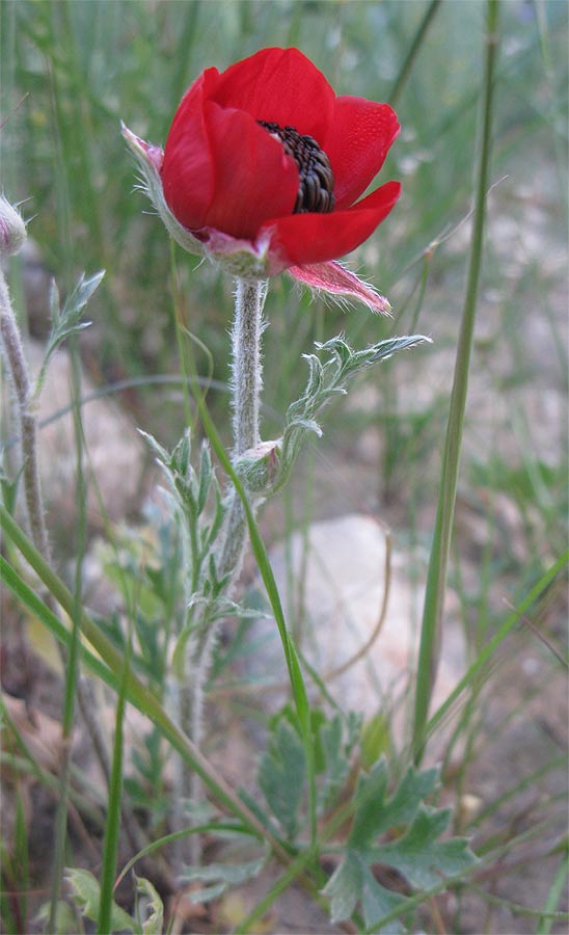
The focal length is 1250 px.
**What's the range from the camera to the red petal at pixel column 190, row 158?**
20.7 cm

**What's the range from the camera to the dissected leaf at pixel column 395, row 852?**
27.9 cm

**What's the range from the camera to the rock at pixel column 357, row 620?**
39.3 cm

**What's the range from the camera to the red anemone blossom at pixel column 273, row 171?**
20.3 cm

**What's the range from the camera to the hairy flower stem at pixel column 235, row 521?**
24.6 cm

**What's the range from the camera to point column 208, row 136?**
20.6 cm

**i need the depth for point column 106, row 122**
42.9 cm

**Depth reading at point column 343, row 183?**
23.2 cm

